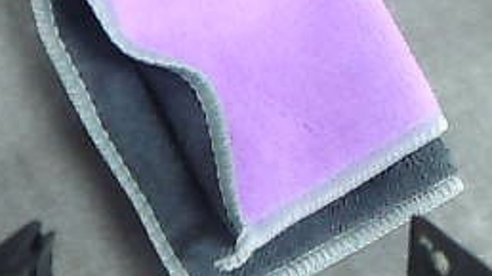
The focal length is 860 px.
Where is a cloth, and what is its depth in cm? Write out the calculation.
Pixel: (250, 73)
Edges: (98, 151), (387, 8)
Apparent size = √((387 - 98)² + (151 - 8)²) = 322 px
Real size ≈ 11.4 cm
Distance = focal length · real size / apparent size = 860 · 11.4 / 322 = 30.4 cm
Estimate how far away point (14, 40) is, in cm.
28.4
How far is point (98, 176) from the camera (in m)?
0.275
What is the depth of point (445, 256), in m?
0.116
